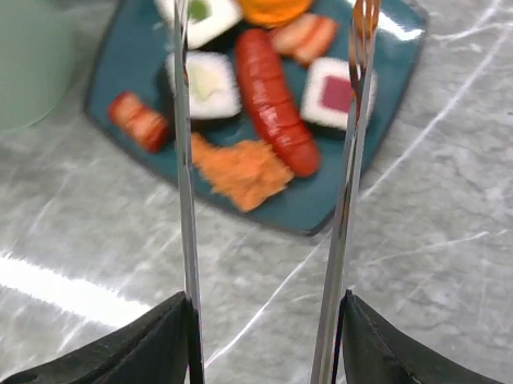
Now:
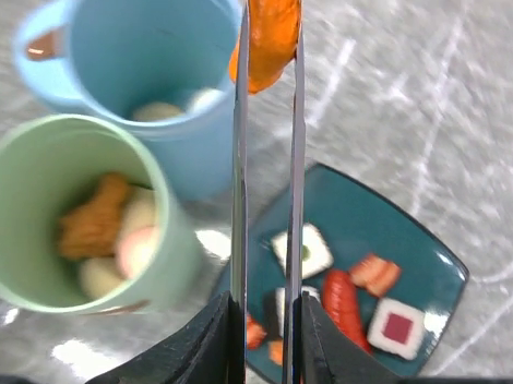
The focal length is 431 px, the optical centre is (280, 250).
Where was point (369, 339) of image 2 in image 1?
[302, 114]
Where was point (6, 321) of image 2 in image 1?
out of view
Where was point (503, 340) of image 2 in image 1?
[479, 111]
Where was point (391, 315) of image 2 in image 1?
[328, 79]
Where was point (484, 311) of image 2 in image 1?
[453, 78]
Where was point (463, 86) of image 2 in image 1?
out of view
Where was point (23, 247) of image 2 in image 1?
out of view
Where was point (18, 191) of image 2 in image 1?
out of view
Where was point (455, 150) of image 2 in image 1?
out of view
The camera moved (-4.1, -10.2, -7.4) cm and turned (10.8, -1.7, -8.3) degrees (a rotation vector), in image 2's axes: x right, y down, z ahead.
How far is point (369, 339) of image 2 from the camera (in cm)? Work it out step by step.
Same point in image 1: (302, 114)
Lens distortion: small
Corrected for the turn = (302, 114) rotated by (-10.8, 1.7, 8.3) degrees = (327, 204)
Parallax in y = 204 - 339 = -135 px
Pixels from centre = 204 - 250 = -46 px
Depth = (focal length * move down - pixels from centre * move ahead) / parallax = (431 * (-10.2) - (-46) * (-7.4)) / (-135) = (-4396.2 - 340.4) / (-135) = -4736.6 / (-135) = 35.1 cm
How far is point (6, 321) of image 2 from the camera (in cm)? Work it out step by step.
Same point in image 1: out of view, so can't triangulate
Estimated depth ~ 36.0 cm
